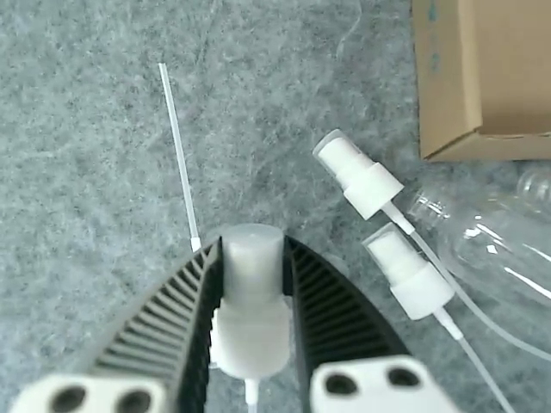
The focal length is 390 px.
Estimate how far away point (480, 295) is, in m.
0.171
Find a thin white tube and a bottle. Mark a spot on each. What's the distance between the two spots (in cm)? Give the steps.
Thin white tube: pixel (175, 126), depth ≈ 18.6 cm
Bottle: pixel (492, 238), depth ≈ 17.3 cm
Offset across the image ≈ 15.4 cm
Depth offset = 18.6 − 17.3 = 1.3 cm
Total distance = √(offset across the image² + depth offset²) = √(15.4² + 1.3²) = 15.5 cm
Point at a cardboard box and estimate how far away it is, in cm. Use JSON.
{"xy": [491, 66], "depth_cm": 18.0}
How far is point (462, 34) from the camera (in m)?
0.139
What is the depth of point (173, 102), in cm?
18.7
